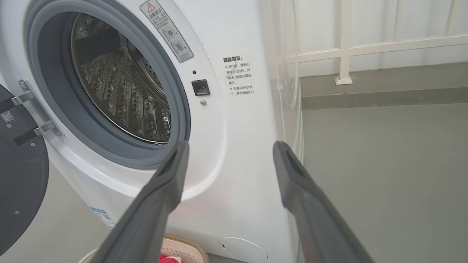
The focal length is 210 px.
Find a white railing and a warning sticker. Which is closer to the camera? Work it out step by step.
White railing: at (315, 56), depth ≈ 91.8 cm
Warning sticker: at (152, 10), depth ≈ 24.8 cm
Compare the depths: 24.8 < 91.8
Closer: warning sticker
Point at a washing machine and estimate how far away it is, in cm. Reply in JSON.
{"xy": [119, 53], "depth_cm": 65.6}
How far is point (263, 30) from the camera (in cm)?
21.1
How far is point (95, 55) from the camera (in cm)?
54.5
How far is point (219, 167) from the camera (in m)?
0.328
